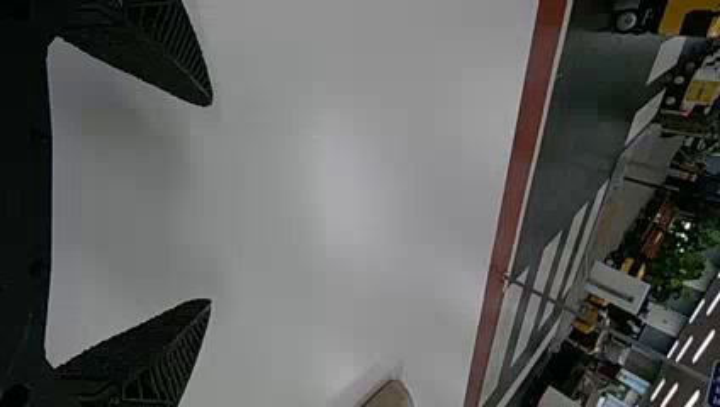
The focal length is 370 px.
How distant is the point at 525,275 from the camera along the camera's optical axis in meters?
3.921

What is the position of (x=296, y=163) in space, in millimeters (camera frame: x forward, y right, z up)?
(259, -45, 27)

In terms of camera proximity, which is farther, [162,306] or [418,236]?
[418,236]

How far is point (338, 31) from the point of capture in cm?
24.5

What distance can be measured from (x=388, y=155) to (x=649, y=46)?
18.205 feet

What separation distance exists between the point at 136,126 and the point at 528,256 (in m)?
4.051

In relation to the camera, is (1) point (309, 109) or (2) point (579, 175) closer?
(1) point (309, 109)

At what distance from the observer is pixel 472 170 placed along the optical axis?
45.9 centimetres

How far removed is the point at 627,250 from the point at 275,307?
391.27 inches

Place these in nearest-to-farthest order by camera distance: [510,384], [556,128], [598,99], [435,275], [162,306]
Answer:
[162,306] < [435,275] < [556,128] < [598,99] < [510,384]

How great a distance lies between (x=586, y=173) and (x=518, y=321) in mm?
1947

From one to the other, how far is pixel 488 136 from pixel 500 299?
3.534 metres

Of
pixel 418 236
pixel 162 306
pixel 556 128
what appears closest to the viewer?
pixel 162 306

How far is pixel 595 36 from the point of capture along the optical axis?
2.955m

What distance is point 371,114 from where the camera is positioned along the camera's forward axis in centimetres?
29.6

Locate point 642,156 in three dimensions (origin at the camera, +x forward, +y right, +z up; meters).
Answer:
(6.198, 4.811, 0.770)

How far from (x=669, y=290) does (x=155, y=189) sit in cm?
1130.6

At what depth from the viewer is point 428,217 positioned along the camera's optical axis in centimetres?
42.1

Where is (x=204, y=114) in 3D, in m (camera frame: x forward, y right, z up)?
(0.202, -0.086, 0.048)

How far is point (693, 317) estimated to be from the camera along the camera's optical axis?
8939 mm

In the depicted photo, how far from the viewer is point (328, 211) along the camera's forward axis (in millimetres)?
300

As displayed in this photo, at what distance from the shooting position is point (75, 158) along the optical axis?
0.167 metres

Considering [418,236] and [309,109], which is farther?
[418,236]
